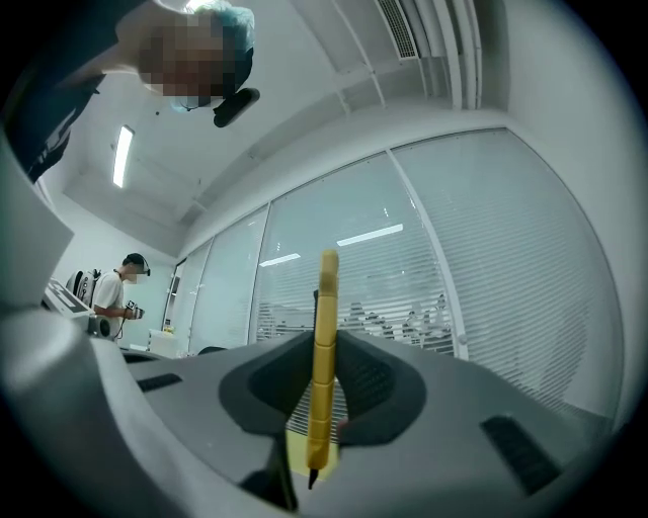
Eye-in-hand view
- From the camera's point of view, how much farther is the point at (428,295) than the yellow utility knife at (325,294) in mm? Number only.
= 414
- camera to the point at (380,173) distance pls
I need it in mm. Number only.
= 876
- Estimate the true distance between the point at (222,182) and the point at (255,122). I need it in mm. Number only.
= 1187
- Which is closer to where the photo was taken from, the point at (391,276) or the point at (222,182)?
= point at (391,276)
